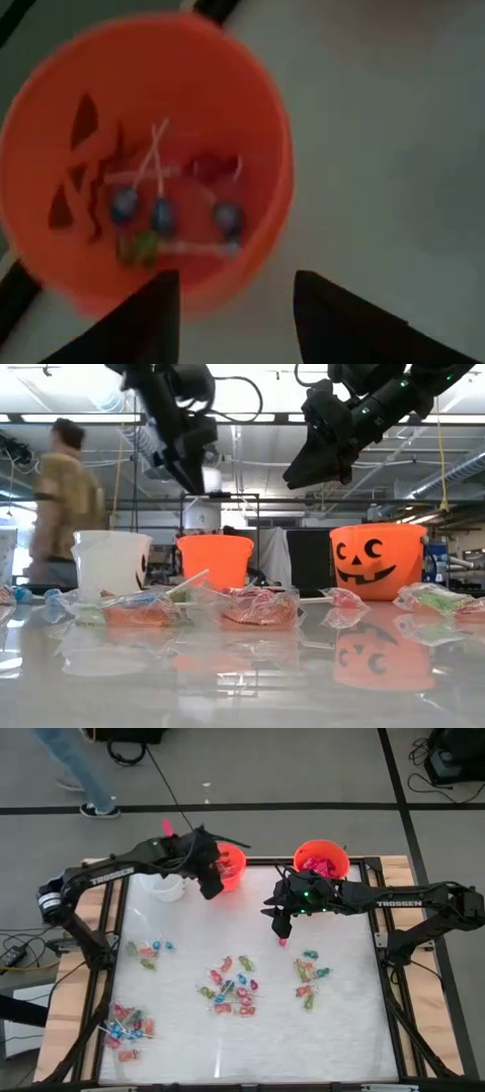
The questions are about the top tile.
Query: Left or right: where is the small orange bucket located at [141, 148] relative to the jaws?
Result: left
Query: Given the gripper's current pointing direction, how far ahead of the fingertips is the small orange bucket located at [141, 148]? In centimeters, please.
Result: 20.8
